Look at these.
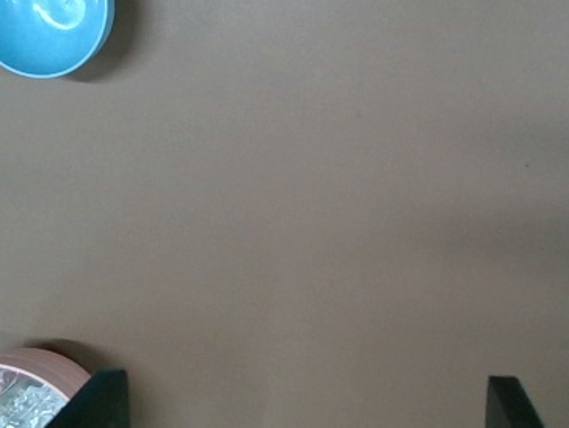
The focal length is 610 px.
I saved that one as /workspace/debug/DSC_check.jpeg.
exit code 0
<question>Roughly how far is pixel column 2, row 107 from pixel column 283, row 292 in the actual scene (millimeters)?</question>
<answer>337 millimetres</answer>
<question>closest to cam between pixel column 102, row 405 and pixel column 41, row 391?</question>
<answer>pixel column 102, row 405</answer>
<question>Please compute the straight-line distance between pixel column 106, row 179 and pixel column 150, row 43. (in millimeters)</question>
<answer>146 millimetres</answer>
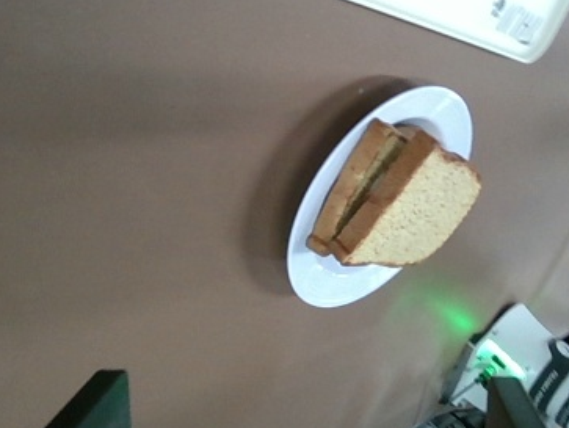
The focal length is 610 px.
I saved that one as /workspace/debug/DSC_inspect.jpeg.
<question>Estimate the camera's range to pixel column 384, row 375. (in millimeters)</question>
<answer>823 millimetres</answer>
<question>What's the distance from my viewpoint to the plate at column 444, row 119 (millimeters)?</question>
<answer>511 millimetres</answer>
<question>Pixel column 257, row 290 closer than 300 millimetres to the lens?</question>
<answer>no</answer>
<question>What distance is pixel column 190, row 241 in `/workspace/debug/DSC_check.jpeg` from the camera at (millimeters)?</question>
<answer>635 millimetres</answer>
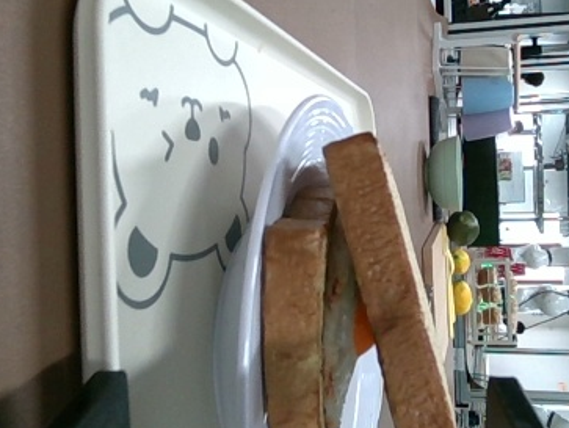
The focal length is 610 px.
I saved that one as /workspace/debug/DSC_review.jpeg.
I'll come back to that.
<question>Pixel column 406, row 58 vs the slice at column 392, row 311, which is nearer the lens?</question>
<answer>the slice at column 392, row 311</answer>
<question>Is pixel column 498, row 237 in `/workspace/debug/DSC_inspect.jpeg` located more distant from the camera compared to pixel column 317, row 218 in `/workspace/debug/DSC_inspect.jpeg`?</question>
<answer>yes</answer>
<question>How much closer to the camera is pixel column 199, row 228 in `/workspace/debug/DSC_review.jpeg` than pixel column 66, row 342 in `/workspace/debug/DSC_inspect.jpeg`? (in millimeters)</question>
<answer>186 millimetres</answer>
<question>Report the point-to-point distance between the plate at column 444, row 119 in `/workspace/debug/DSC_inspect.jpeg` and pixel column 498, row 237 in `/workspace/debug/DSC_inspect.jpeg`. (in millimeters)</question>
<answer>381 millimetres</answer>
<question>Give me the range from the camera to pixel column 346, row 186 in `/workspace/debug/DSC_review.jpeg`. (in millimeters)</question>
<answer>203 millimetres</answer>
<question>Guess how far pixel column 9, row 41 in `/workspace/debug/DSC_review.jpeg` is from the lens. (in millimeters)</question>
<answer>148 millimetres</answer>
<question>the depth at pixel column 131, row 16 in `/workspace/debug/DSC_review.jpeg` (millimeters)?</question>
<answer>191 millimetres</answer>
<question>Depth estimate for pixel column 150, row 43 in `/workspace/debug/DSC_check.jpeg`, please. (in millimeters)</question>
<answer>587 millimetres</answer>
